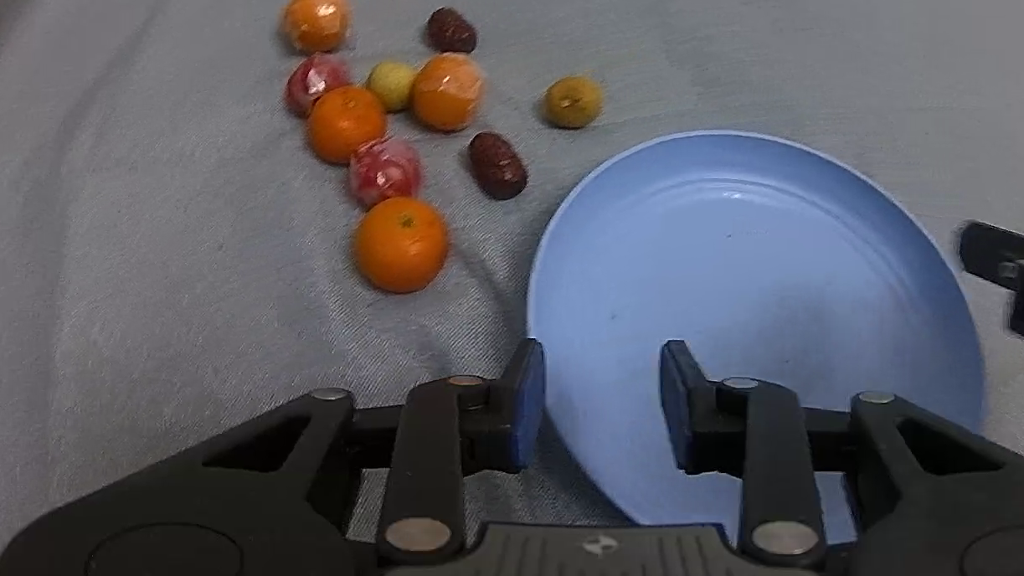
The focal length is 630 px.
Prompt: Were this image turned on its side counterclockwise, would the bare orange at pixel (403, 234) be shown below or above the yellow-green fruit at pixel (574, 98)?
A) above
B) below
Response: B

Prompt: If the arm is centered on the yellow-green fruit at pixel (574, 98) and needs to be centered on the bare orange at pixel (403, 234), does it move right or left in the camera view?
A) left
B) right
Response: A

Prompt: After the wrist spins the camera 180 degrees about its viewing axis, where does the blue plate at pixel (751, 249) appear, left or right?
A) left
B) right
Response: A

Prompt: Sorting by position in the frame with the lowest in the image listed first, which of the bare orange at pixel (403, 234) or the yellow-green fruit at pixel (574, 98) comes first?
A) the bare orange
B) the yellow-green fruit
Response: A

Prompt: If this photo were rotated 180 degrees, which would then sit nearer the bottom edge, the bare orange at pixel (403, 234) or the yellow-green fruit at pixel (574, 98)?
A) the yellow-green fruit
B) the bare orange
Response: A

